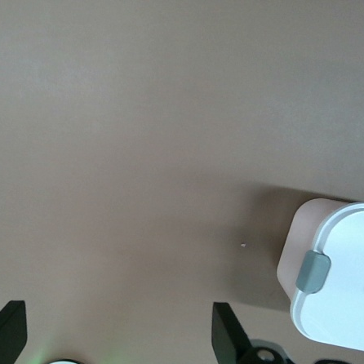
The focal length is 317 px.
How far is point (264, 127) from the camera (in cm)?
58.1
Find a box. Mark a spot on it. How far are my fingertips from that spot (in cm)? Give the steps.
Where the fingertips would meet: at (118, 319), depth ≈ 16.4 cm
Box: at (345, 281), depth ≈ 47.9 cm
Ahead = object depth - fingertip depth = 47.9 - 16.4 = 31.5 cm
Right of the fingertips ≈ 32.5 cm
Down from the fingertips ≈ 6.4 cm
Straight-line distance = √(ahead² + right² + down²) = √(31.5² + 32.5² + 6.4²) = 45.7 cm
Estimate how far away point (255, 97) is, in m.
0.570
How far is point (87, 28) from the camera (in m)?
0.551
